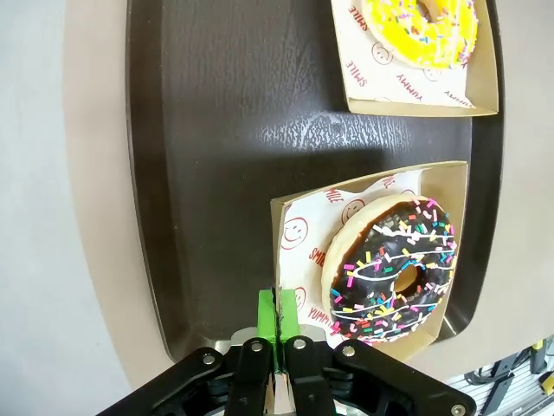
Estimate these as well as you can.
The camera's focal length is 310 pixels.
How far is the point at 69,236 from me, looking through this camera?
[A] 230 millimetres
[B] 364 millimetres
[A]
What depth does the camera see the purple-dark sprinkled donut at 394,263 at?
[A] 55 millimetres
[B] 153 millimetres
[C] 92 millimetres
[B]
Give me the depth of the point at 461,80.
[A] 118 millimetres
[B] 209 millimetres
[B]
